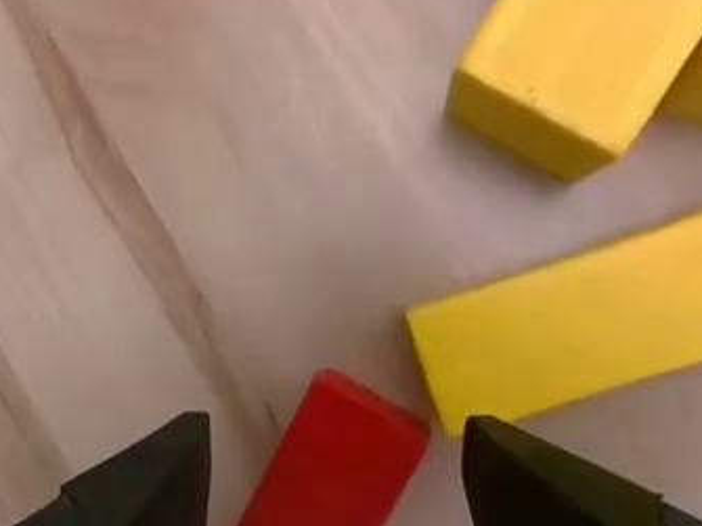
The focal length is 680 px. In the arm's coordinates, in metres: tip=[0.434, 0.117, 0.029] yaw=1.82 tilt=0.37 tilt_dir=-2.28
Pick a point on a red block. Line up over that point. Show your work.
Red block: at (355, 441)
Where the gripper would land: (358, 414)
Offset right in the picture ~ 0.000 m
Offset up in the picture ~ -0.005 m
Picture right, in the arm's axes = (cos(yaw), sin(yaw)) = (cos(1.82), sin(1.82)) = (-0.247, 0.969)
Picture up, in the arm's axes = (-sin(yaw), cos(yaw)) = (-0.969, -0.247)
Move = offset right * picture right + offset up * picture up = 0.000 * (-0.247, 0.969) + (-0.005) * (-0.969, -0.247) = (0.005, 0.001) m
New position = tip + move = (0.434, 0.117) + (0.005, 0.001) = (0.439, 0.118) m
Length of the move = sqrt(0.005**2 + 0.001**2) = 0.005 m
Lined up before moving (within 0.02 m)? 0.005 < 0.02, so yes
